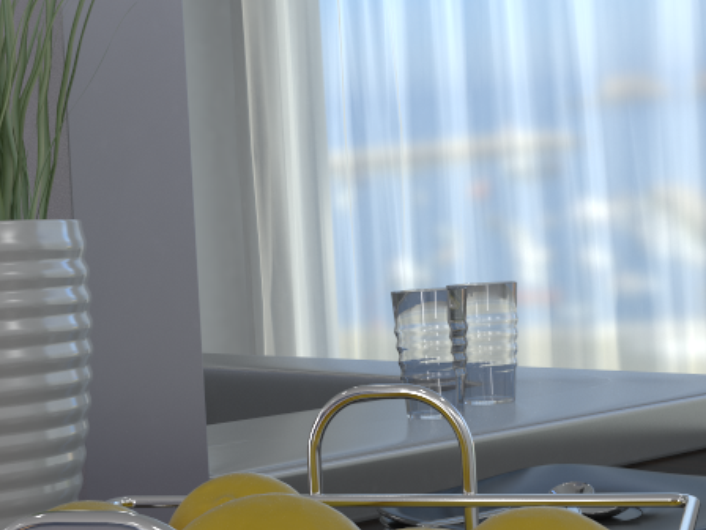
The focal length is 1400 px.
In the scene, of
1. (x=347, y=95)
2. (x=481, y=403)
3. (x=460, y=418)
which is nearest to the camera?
(x=460, y=418)

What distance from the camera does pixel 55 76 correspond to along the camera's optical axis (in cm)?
98

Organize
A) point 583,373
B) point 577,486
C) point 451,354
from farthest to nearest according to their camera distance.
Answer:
1. point 583,373
2. point 451,354
3. point 577,486

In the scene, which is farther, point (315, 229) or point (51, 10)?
point (315, 229)

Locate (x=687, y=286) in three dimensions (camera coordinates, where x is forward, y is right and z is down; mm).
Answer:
(4225, 1008, 63)

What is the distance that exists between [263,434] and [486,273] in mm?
3643

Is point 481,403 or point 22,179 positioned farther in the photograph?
point 481,403

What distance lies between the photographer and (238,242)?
20.2 ft

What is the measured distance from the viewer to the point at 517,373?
5.55ft

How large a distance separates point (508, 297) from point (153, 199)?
482mm

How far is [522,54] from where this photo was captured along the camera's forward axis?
15.2 ft

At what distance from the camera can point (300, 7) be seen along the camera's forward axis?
560cm

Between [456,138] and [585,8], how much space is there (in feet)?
2.49

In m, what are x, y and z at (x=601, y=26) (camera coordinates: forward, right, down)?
(4.36, 0.78, -0.75)

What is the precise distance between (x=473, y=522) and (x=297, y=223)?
211 inches

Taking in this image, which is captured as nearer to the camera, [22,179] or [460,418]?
[460,418]

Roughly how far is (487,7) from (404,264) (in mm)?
1018

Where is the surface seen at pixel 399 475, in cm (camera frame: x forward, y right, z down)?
(114, 4, 17)

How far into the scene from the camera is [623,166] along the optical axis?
434 cm

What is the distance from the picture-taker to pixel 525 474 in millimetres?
1028

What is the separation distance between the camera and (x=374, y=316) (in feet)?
17.6

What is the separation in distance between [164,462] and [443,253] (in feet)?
13.5

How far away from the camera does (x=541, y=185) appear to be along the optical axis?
4.61 meters
